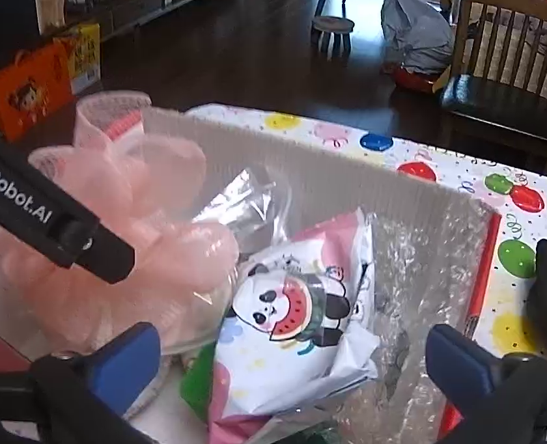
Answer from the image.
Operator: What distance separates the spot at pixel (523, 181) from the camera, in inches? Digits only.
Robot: 19.3
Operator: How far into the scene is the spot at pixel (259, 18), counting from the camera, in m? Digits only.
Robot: 3.349
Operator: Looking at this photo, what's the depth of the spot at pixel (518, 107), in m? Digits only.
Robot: 1.377
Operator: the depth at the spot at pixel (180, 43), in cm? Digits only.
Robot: 290.8
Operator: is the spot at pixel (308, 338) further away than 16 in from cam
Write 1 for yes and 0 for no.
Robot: 0
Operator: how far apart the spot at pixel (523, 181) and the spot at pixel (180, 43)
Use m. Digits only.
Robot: 2.792
